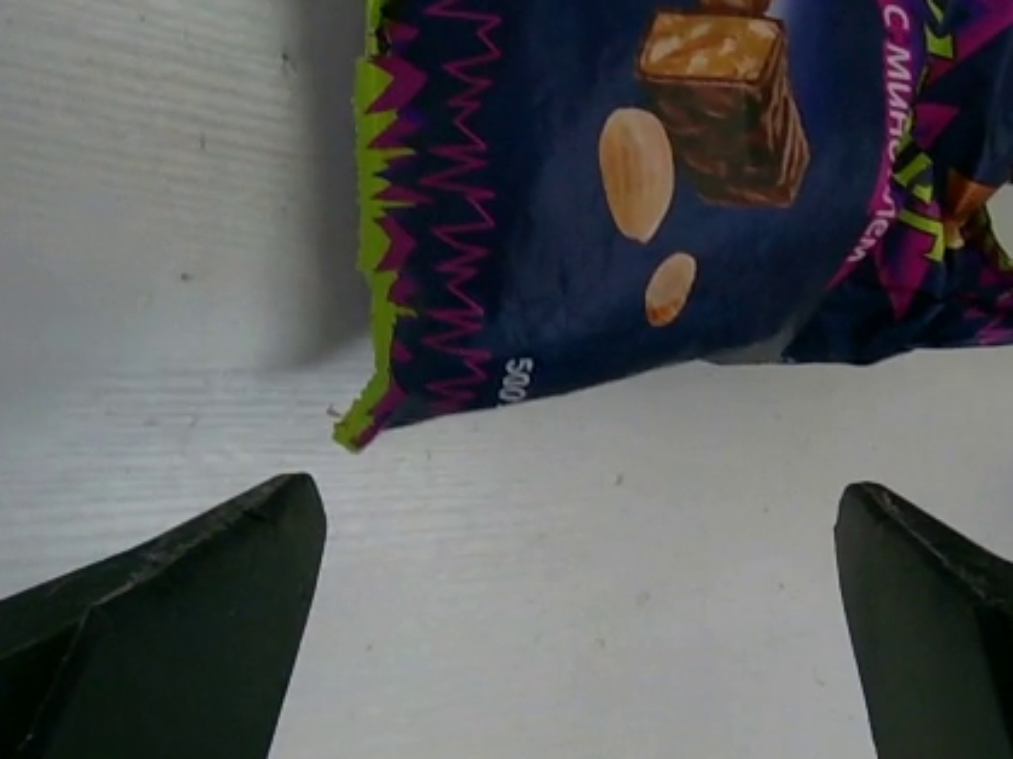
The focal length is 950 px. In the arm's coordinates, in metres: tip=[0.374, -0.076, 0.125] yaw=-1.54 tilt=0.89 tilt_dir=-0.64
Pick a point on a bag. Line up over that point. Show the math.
Bag: pixel (709, 73)
Where the gripper would land: (386, 413)
Gap right in the picture ≈ 0.062 m
Gap up in the picture ≈ 0.070 m
Picture right, in the arm's axes = (cos(yaw), sin(yaw)) = (cos(-1.54), sin(-1.54)) = (0.031, -1.000)
Picture up, in the arm's axes = (-sin(yaw), cos(yaw)) = (1.000, 0.031)
Move = gap right * picture right + gap up * picture up = 0.062 * (0.031, -1.000) + 0.070 * (1.000, 0.031) = (0.072, -0.060) m
Goal = tip + move = (0.374, -0.076) + (0.072, -0.060) = (0.446, -0.136) m
Distance to move = sqrt(0.072^2 + (-0.060)^2) = 0.094 m
Lined up before the move (within 0.02 m)? 0.094 >= 0.02, so no
